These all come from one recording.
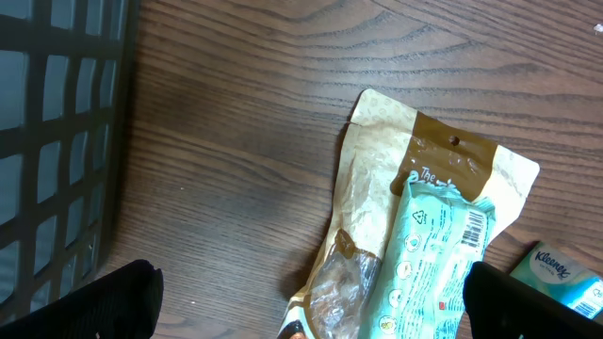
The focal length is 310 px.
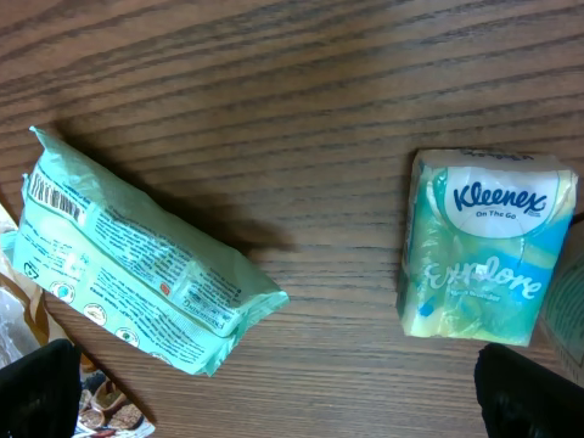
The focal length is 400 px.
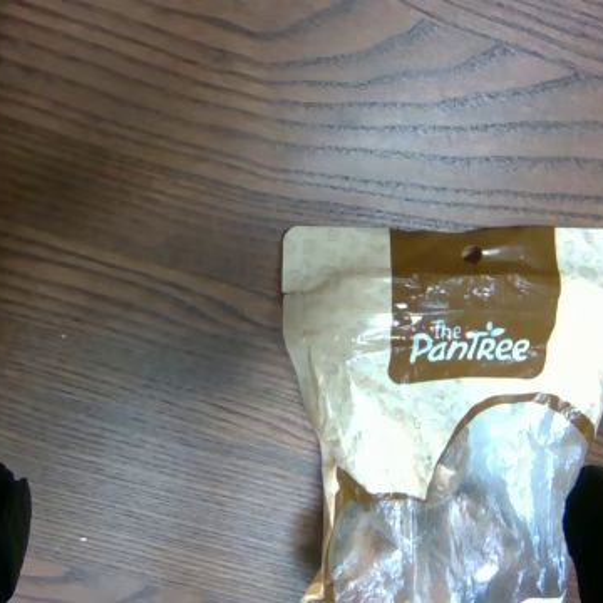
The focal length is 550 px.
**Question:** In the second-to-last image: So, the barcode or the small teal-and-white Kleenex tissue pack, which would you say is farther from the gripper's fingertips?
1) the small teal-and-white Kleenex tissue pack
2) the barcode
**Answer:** 2) the barcode

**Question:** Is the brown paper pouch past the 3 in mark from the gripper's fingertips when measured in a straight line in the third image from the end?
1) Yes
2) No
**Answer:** 1) Yes

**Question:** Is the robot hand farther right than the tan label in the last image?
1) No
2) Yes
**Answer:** 1) No

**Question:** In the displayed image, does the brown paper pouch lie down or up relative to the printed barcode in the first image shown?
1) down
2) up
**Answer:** 2) up

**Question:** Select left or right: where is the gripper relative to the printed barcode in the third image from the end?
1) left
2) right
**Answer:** 1) left

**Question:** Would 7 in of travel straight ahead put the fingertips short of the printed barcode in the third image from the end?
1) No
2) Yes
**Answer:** 1) No

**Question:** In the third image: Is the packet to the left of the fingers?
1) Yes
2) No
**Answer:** 2) No

